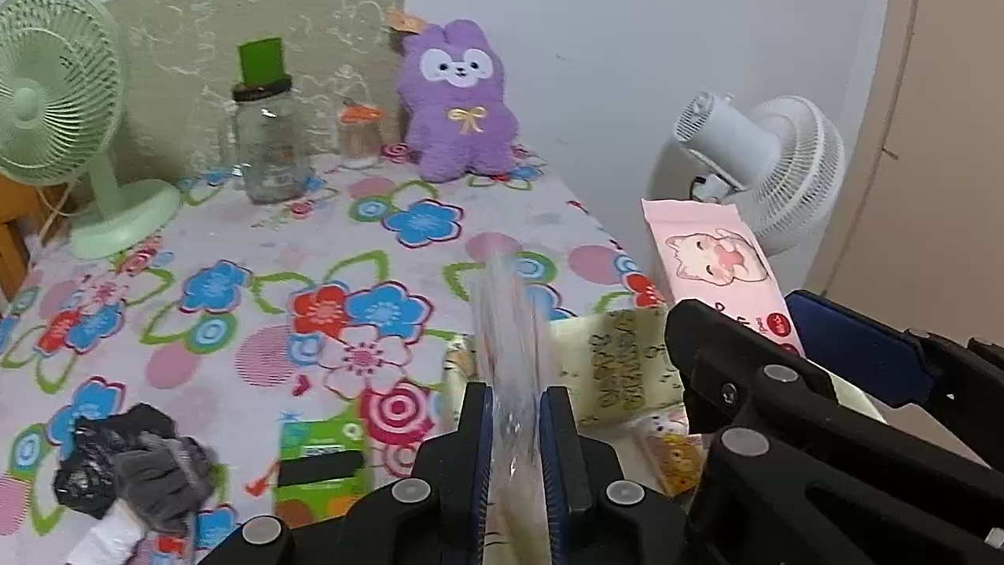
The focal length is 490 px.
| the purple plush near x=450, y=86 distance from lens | 54 centimetres. |
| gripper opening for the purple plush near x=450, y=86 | 12 centimetres. |
